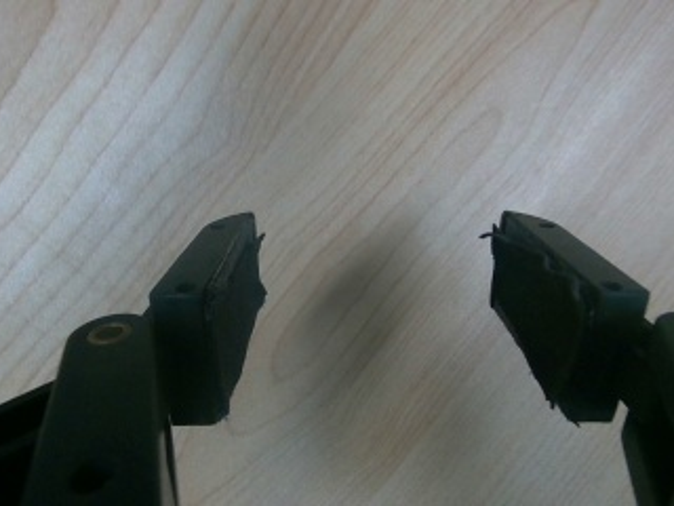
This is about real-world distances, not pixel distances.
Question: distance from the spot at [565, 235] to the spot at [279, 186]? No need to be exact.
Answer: 8cm

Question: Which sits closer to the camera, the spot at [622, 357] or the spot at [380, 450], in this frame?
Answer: the spot at [622, 357]

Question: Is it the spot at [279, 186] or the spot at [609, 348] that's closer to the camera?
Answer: the spot at [609, 348]

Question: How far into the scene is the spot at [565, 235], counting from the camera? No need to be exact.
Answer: 9cm

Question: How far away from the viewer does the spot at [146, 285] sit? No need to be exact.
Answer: 14cm

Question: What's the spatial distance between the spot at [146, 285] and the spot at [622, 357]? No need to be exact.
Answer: 12cm

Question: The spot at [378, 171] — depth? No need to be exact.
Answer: 14cm

